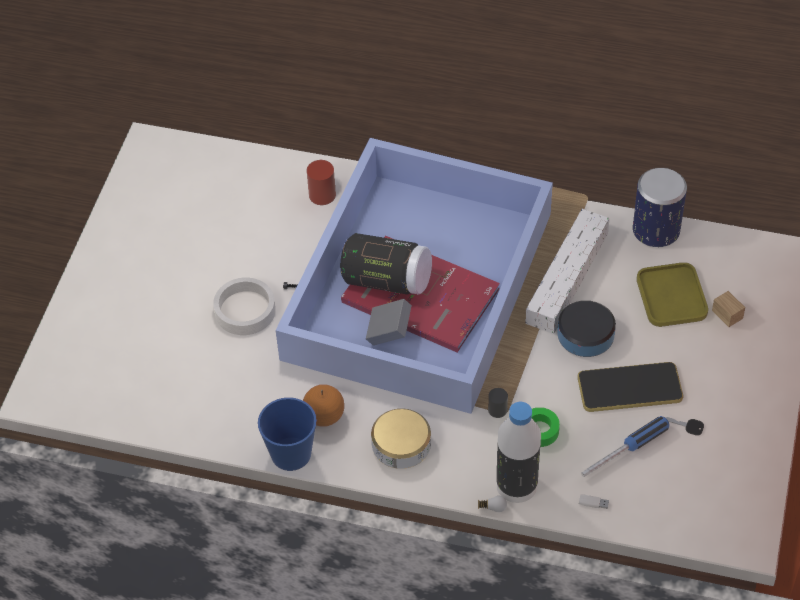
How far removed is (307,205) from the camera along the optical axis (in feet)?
9.51

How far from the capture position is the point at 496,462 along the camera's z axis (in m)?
2.60

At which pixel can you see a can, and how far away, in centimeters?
(586, 328), 269.2 centimeters

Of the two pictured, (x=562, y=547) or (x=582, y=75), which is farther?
(x=582, y=75)

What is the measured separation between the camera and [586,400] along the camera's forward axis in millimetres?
2646

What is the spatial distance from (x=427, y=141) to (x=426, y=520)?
1.00 metres

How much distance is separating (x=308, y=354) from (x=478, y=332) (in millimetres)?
260

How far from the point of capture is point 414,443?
2576 millimetres

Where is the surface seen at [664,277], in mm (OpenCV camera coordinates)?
(404, -34, 2788)

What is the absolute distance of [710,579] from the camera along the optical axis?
11.346ft

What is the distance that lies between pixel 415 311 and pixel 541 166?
1433mm

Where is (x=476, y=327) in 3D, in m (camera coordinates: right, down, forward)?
(0.115, 0.041, 2.738)

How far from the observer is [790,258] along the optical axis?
2.81m

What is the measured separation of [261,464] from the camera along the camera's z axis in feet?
8.54

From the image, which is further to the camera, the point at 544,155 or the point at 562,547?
the point at 544,155

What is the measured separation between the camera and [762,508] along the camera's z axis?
2.54 metres

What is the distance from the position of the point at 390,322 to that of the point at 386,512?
3.155 ft

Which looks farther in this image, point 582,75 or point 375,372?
point 582,75
